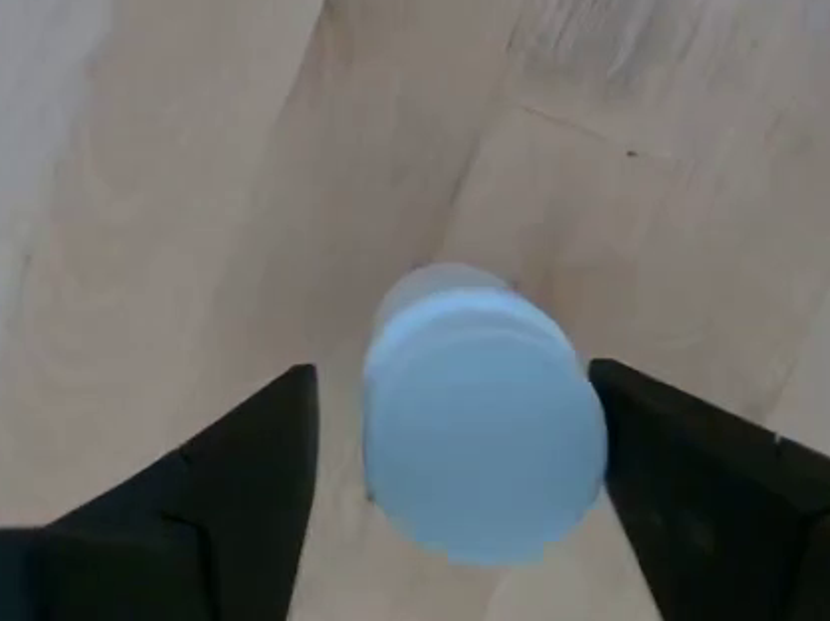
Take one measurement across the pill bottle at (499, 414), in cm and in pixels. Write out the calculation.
Real size ≈ 3.4 cm
Opposite edges: (363, 411), (604, 418)
Size in the image = √((604 - 363)² + (418 - 411)²) = 241 px
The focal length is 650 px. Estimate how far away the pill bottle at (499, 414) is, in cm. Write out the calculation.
Depth = focal length × real size / size in the image = 650 × 3.4 / 241 = 9.2 cm
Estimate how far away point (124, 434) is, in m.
0.16
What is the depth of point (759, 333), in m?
0.16
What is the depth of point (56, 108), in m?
0.15
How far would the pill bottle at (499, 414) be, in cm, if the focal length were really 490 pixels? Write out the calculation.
Depth = focal length × real size / size in the image = 490 × 3.4 / 241 = 6.9 cm
